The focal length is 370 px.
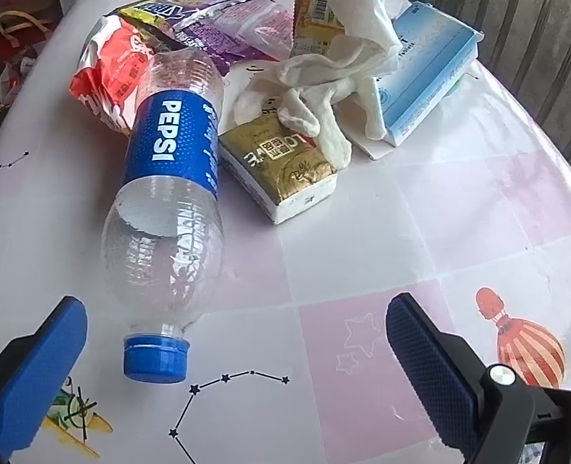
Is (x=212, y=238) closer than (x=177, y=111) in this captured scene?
Yes

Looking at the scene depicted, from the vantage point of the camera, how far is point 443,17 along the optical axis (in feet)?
0.878

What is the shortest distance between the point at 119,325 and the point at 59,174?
0.141 m

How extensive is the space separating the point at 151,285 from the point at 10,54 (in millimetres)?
1308

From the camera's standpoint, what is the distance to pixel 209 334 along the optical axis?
0.197m

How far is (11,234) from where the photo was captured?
21.5cm

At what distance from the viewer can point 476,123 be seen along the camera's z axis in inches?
12.67

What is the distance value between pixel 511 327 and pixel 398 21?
0.263 metres

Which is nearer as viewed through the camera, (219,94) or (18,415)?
(18,415)

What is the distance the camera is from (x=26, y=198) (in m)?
0.234

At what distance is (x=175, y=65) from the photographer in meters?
0.253

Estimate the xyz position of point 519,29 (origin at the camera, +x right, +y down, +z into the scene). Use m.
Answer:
(0.779, -0.608, 0.882)

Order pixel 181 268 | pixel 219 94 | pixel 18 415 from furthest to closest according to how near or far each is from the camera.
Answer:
pixel 219 94 → pixel 181 268 → pixel 18 415

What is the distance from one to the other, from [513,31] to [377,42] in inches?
42.73

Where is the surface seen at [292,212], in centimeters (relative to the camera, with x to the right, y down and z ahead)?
(0.5, -1.3, 24.0)

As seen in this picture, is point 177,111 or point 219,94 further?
point 219,94

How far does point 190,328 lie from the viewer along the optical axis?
198 millimetres

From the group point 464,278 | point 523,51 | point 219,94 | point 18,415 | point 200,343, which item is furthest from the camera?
point 523,51

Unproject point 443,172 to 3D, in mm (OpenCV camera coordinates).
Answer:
(129, -45, 280)

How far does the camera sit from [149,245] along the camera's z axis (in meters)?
0.167

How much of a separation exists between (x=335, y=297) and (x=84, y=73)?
22.7 centimetres

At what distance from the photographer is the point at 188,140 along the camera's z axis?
19.9 cm

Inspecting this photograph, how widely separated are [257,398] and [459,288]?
143 mm
